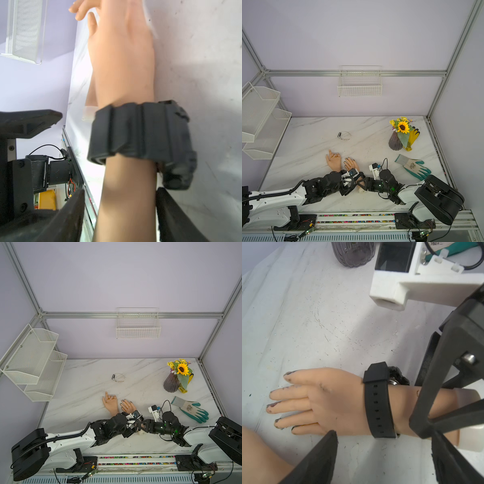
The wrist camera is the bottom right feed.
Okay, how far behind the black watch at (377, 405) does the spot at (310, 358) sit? Along the depth axis, the spot at (310, 358) lies beyond the black watch at (377, 405) by 123 millimeters.
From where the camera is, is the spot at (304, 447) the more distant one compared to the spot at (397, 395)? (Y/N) Y
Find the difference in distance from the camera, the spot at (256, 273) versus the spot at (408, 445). The depth of the spot at (256, 273) exceeds that of the spot at (408, 445) by 288 millimeters.
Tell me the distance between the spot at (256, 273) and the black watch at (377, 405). The Euclidean distance from the spot at (256, 273) to the black watch at (377, 405) measures 524 millimeters.
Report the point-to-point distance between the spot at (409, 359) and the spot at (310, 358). The straight-line distance between the spot at (409, 359) and the spot at (310, 358) is 172 millimeters.
